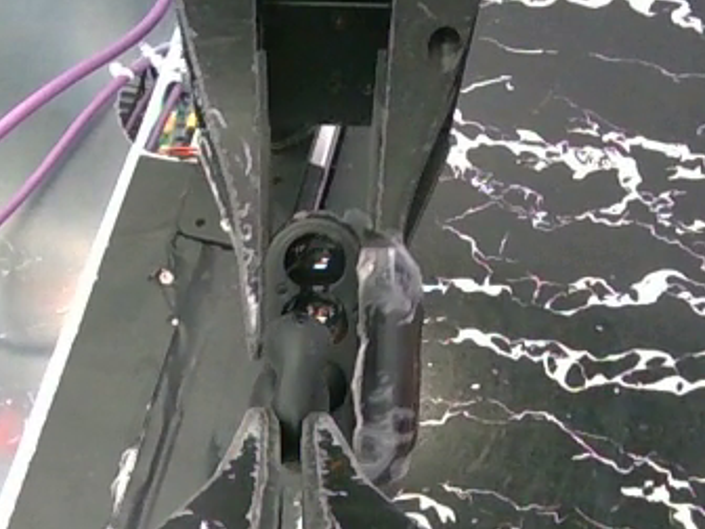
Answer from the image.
[request] Compute the depth of point 498,311 in camera coordinates. No need to be exact.
[reply] 512 mm
[request] For this image, determine the depth of point 531,324. No need to be exact.
[reply] 509 mm
[request] how far is it point 559,133 to point 147,372
No need to be exact.
[reply] 310 mm
